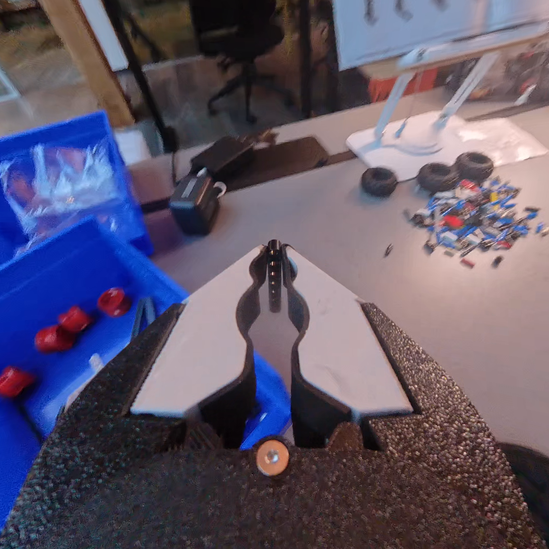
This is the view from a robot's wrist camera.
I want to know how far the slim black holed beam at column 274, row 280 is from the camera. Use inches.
5.7 in

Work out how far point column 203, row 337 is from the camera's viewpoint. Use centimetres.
8.3 cm

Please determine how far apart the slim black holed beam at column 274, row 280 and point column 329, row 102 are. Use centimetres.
232.6 cm

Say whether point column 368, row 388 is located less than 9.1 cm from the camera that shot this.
yes

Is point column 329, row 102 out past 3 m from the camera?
no

